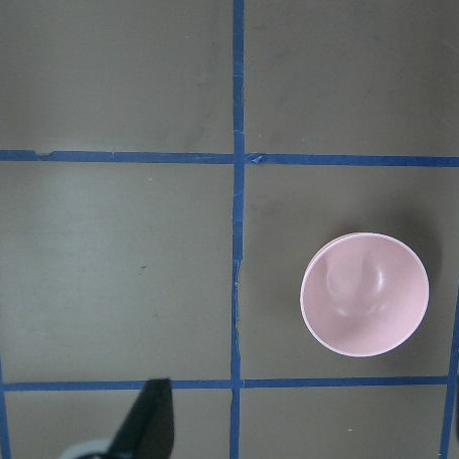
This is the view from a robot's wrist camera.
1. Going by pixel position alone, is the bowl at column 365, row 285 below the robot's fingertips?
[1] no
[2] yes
[1] no
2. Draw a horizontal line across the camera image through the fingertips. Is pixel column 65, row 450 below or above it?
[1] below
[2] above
[1] below
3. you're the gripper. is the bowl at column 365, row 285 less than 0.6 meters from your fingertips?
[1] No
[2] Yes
[2] Yes
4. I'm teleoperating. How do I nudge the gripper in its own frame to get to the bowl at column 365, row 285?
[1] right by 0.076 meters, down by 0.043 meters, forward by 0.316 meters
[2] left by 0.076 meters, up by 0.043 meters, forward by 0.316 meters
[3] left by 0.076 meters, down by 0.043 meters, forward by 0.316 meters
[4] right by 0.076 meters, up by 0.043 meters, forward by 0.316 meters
[1] right by 0.076 meters, down by 0.043 meters, forward by 0.316 meters
